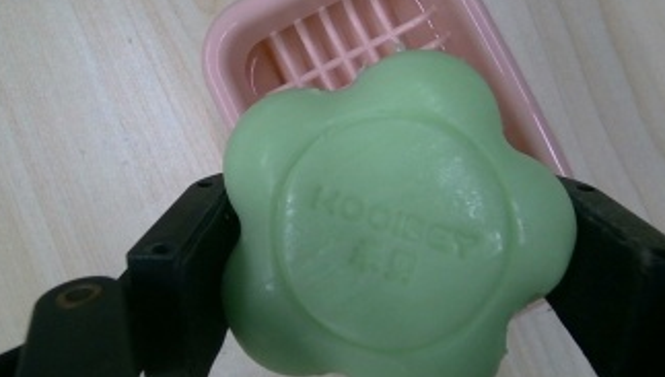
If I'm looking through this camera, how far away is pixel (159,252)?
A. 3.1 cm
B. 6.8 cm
B.

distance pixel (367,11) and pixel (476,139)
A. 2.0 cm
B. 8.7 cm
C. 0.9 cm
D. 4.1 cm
B.

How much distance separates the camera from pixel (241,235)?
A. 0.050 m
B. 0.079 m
B.

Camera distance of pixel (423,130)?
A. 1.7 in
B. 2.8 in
B.

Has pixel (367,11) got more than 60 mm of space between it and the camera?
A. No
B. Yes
B.

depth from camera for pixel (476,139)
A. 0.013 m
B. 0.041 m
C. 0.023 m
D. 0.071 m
D.

